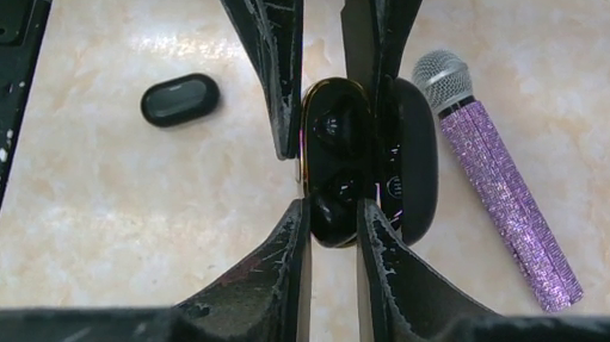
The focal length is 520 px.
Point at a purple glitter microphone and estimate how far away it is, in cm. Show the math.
Location: (495, 179)
Endpoints: (428, 54), (570, 305)
Span in the image = √((570 - 428)² + (305 - 54)²) = 288 px
Real span ≈ 23.5 cm
Depth = focal length × real span / span in the image = 520 × 23.5 / 288 = 42.4 cm
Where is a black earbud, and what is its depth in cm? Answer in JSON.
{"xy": [334, 219], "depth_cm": 15.1}
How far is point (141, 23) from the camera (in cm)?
47.1
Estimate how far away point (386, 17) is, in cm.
15.5
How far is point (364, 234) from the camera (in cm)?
11.4
